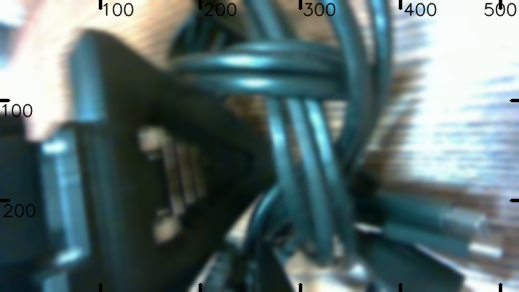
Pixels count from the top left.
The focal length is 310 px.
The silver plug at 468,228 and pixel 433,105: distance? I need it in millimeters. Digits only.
39
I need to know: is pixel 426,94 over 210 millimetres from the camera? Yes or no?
No.
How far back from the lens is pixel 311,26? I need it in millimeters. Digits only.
123
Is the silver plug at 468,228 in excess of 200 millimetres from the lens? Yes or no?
No.
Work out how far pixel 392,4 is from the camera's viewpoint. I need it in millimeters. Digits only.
104
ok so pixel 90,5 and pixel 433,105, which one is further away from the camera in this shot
pixel 90,5
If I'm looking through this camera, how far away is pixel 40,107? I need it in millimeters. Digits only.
329
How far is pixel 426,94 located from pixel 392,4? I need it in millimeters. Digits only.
33
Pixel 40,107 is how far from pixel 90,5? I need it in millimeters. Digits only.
157
